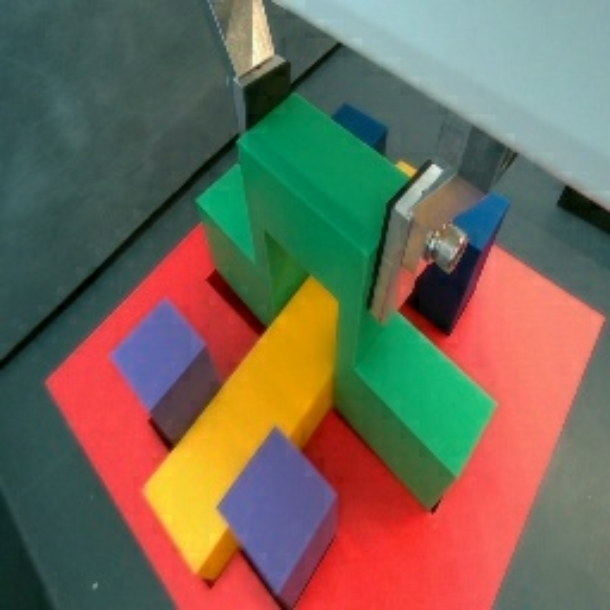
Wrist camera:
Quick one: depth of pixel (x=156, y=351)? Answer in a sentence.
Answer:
The depth is 15.5 centimetres.
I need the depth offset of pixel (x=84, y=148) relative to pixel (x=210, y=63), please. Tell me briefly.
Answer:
About -5.4 centimetres.
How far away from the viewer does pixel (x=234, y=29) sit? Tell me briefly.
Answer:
12.7 centimetres from the camera.
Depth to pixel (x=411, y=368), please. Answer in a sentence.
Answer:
Its depth is about 15.6 centimetres.
